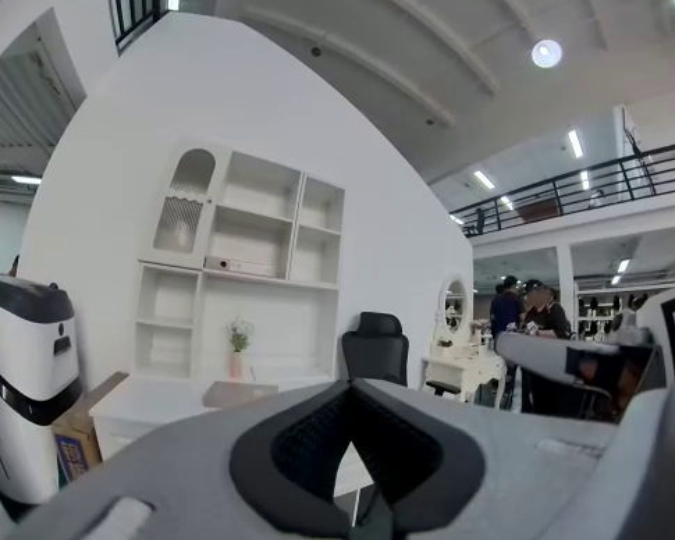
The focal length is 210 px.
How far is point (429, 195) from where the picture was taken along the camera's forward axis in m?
2.132

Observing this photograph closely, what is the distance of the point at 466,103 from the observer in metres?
3.790

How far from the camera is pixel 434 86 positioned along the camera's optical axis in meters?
3.800

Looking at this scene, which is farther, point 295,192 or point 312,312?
point 312,312

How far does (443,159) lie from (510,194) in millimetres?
1907

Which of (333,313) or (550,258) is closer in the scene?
(333,313)

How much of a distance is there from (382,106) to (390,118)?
37.0 centimetres

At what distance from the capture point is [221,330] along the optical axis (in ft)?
3.594

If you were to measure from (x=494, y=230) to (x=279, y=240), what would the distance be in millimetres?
4792

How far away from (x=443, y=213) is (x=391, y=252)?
1.056m

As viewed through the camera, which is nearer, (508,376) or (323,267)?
(323,267)

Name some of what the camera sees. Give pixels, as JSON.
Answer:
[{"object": "desk", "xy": [146, 402]}]

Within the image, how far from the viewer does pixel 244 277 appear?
980 mm

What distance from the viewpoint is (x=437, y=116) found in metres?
4.189

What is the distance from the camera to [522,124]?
3218mm

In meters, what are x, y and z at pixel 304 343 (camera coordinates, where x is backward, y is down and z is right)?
(-1.302, 0.469, -0.219)

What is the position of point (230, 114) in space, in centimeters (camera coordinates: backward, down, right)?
(-120.8, -108.1, -76.2)

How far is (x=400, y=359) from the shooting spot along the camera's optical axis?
1444 mm
